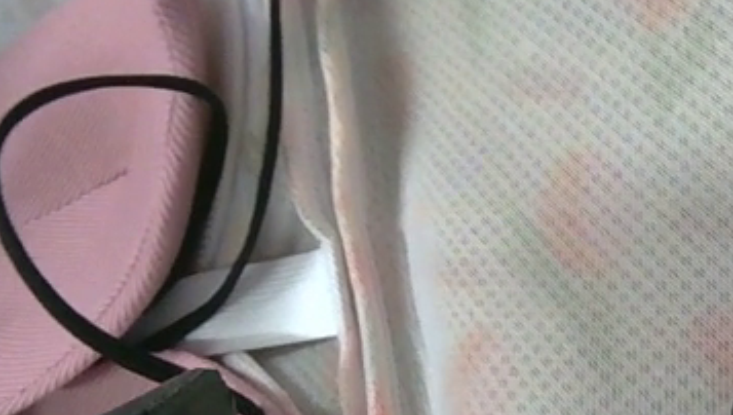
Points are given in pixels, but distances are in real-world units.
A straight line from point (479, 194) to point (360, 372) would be 5.4 centimeters long.
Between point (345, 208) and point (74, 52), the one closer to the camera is point (345, 208).
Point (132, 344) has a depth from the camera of 23.9 centimeters.
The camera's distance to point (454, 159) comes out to 21.1 centimeters.
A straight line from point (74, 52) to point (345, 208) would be 9.9 centimeters long.
